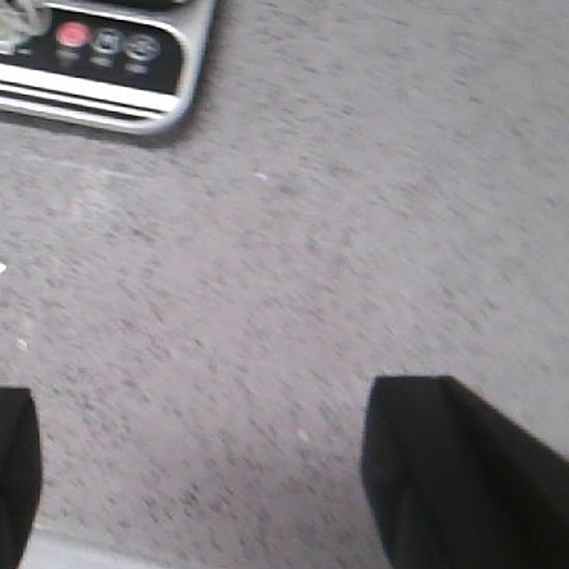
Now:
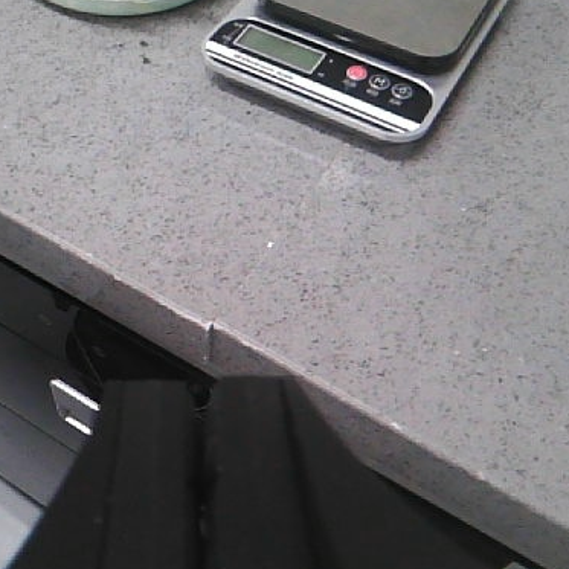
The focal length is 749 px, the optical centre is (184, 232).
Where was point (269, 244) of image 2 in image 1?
[21, 344]
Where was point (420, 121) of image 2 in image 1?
[177, 92]
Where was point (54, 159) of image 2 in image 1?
out of view
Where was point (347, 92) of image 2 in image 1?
[68, 71]
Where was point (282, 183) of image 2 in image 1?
[19, 235]
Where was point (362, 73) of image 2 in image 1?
[81, 34]
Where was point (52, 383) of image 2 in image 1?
out of view
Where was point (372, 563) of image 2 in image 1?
on the gripper
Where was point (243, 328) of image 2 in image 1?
hidden
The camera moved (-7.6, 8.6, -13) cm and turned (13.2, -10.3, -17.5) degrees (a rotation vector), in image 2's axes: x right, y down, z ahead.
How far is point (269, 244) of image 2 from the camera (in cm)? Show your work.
In image 1: (21, 344)
Lens distortion: small
Without the rotation = (21, 344) rotated by (-13.2, 10.3, 17.5) degrees = (98, 485)
Parallax in y = 485 - 244 = 241 px
Pixels from centre = 485 - 232 = 253 px
Depth = (focal length · move down - pixels from centre · move ahead) / parallax = (749 · 8.6 - 253 · (-13)) / 241 = (6441.4 - (-3289)) / 241 = 9730.4 / 241 = 40.4 cm
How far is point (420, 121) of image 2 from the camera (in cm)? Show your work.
In image 1: (177, 92)
Lens distortion: small
Without the rotation = (177, 92) rotated by (-13.2, 10.3, 17.5) degrees = (327, 288)
Parallax in y = 288 - 121 = 167 px
Pixels from centre = 288 - 232 = 56 px
Depth = (focal length · move down - pixels from centre · move ahead) / parallax = (749 · 8.6 - 56 · (-13)) / 167 = (6441.4 - (-728)) / 167 = 7169.4 / 167 = 42.9 cm
